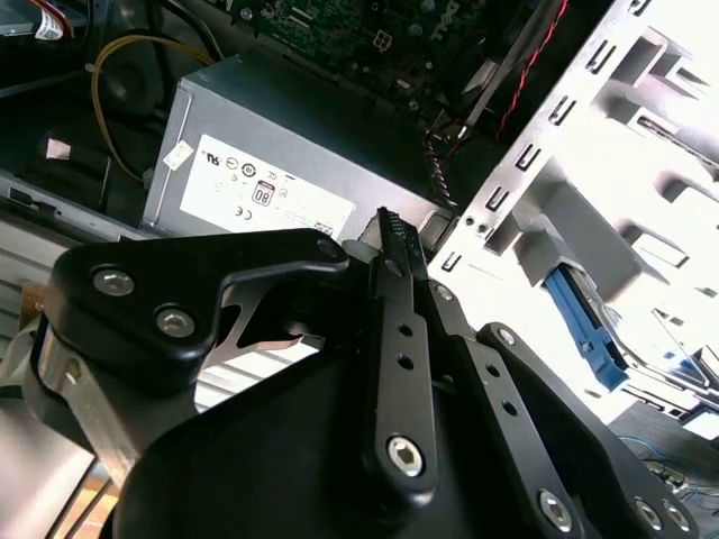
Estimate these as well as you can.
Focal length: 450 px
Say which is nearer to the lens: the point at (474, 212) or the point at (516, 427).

the point at (516, 427)

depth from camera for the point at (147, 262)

3.2 inches

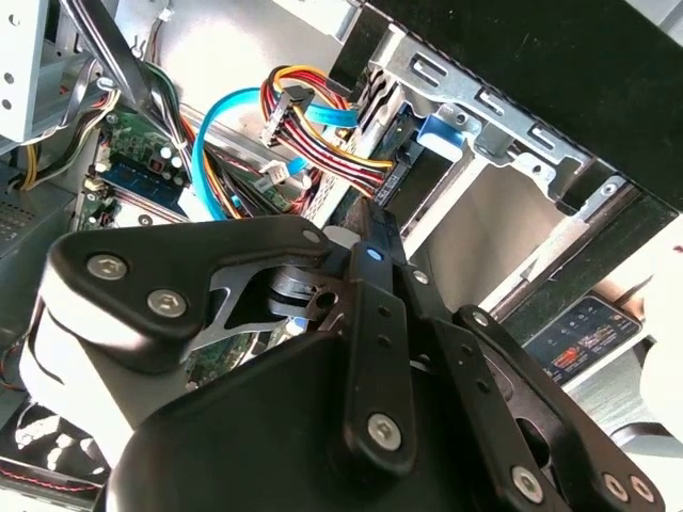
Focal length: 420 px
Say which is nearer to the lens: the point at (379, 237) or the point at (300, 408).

the point at (300, 408)

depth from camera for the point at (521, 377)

4.0 inches

